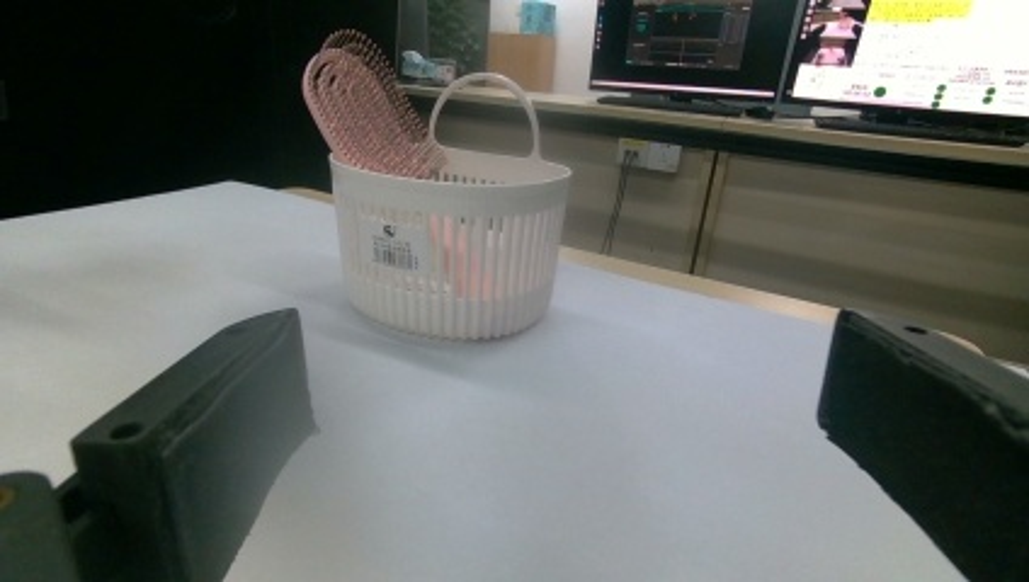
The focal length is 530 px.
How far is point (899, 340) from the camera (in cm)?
7.6
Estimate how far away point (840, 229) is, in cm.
133.7
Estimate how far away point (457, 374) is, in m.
0.30
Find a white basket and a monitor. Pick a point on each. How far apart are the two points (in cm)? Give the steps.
White basket: pixel (447, 238), depth ≈ 29.8 cm
Monitor: pixel (680, 49), depth ≈ 165.7 cm
Difference across the image ≈ 92.2 cm
Depth difference = 165.7 - 29.8 = 135.9 cm
Total distance = √(difference across the image² + depth difference²) = √(92.2² + 135.9²) = 164.2 cm
